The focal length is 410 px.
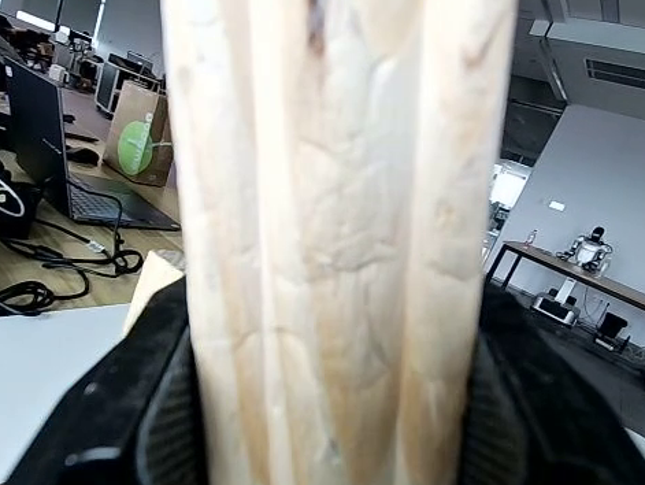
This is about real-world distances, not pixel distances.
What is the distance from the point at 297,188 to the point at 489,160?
2.8 cm

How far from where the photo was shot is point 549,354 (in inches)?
2.37

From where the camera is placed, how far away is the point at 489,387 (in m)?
0.06

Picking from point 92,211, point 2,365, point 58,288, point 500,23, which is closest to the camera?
point 500,23

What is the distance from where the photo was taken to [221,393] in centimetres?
6.6

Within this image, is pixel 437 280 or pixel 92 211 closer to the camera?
pixel 437 280

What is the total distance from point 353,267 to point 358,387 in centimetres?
1.8

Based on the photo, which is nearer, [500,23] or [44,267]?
[500,23]

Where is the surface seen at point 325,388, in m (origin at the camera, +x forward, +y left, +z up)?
(0.061, 0.000, -0.022)

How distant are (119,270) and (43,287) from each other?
0.16 meters

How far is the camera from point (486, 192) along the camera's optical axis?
2.35 inches

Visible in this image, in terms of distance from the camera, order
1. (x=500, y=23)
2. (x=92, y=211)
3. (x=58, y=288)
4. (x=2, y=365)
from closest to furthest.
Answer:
(x=500, y=23), (x=2, y=365), (x=58, y=288), (x=92, y=211)

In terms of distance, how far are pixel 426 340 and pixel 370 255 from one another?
0.61 inches

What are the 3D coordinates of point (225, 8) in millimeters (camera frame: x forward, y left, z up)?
(60, 13, 32)

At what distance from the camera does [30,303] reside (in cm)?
52.7

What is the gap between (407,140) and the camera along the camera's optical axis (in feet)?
0.19

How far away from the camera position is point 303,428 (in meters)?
0.06

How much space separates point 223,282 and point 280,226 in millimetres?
13

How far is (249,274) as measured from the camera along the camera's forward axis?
0.06 meters

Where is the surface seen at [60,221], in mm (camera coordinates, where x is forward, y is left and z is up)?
(824, 507, 40)

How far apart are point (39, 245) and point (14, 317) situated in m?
0.21

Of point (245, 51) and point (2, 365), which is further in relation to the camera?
point (2, 365)

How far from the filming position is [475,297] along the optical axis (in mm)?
61
